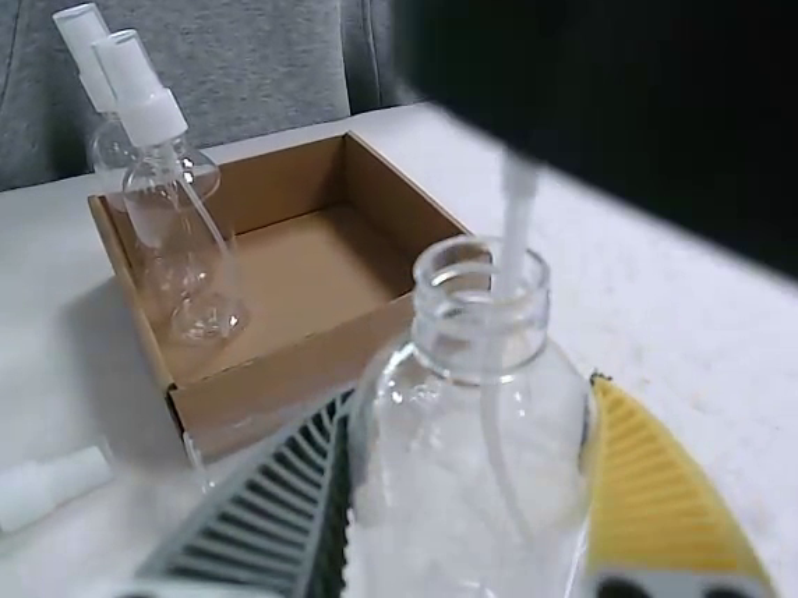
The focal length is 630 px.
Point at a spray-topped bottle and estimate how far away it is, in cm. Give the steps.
Position in the image: (81, 27)
Opposite edges: (76, 6), (121, 184)
Apparent span = √((121 - 76)² + (184 - 6)²) = 184 px
True span ≈ 7.4 cm
Distance from the camera = focal length · true span / apparent span = 630 · 7.4 / 184 = 25.3 cm
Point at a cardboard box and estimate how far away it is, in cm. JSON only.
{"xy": [332, 227], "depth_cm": 39.6}
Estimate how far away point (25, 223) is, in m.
0.40
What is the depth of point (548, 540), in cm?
10.1
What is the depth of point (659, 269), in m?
0.38
